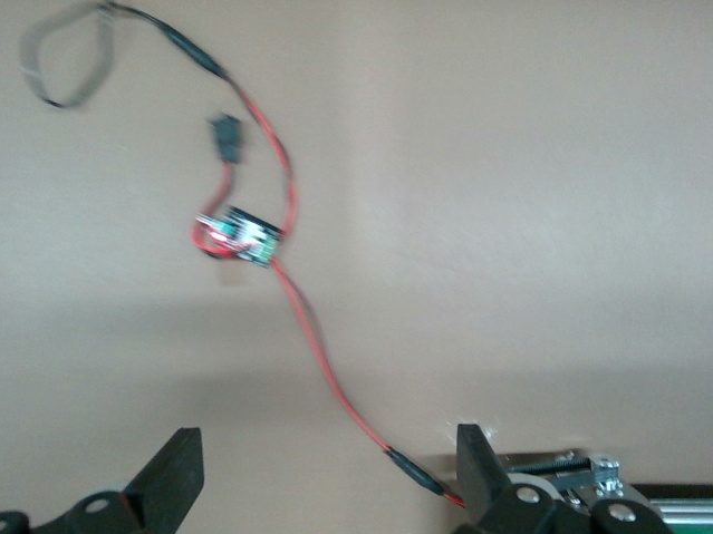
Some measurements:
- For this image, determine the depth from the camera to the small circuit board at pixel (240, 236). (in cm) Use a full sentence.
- The camera sees the small circuit board at pixel (240, 236) at a depth of 35.9 centimeters.
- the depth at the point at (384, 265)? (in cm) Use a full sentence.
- In this image, the depth of the point at (384, 265) is roughly 36.9 centimeters.
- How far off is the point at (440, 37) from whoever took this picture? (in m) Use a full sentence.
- The z-distance from the camera to the point at (440, 37) is 0.368 meters.
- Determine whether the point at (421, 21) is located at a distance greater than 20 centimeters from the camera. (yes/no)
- yes
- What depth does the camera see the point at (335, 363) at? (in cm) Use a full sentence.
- Along the camera's viewing axis, the point at (335, 363) is 37.0 centimeters out.
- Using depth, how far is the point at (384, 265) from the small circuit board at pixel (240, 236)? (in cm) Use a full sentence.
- Measured in 3D, the distance from the point at (384, 265) to the small circuit board at pixel (240, 236) is 12.3 centimeters.
